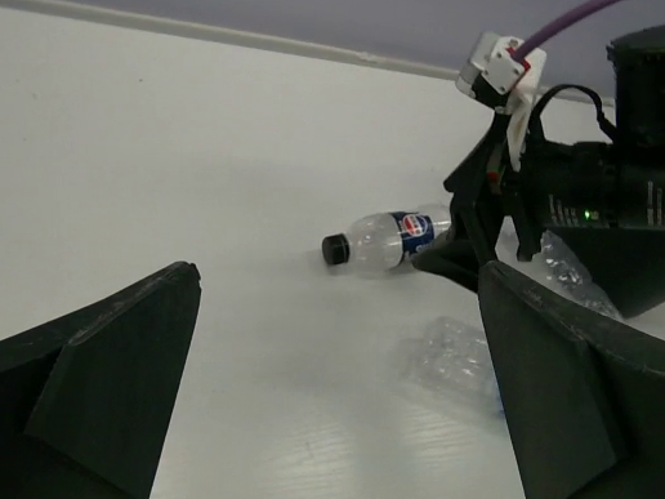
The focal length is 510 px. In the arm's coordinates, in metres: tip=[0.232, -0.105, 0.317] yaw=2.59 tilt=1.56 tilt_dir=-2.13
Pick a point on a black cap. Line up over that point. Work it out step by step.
Black cap: pixel (334, 245)
Spot straight below the gripper: (218, 477)
Error right in the picture ≈ 0.074 m
Error up in the picture ≈ 0.202 m
Picture right, in the arm's axes = (cos(yaw), sin(yaw)) = (cos(2.59), sin(2.59)) = (-0.852, 0.524)
Picture up, in the arm's axes = (-sin(yaw), cos(yaw)) = (-0.524, -0.852)
Move = error right · picture right + error up · picture up = 0.074 · (-0.852, 0.524) + 0.202 · (-0.524, -0.852) = (-0.169, -0.133) m
Target = tip + move = (0.232, -0.105) + (-0.169, -0.133) = (0.063, -0.238) m
Distance to move = √((-0.169)² + (-0.133)²) = 0.215 m
Lined up already (within 0.02 m)? 0.215 ≥ 0.02, so no
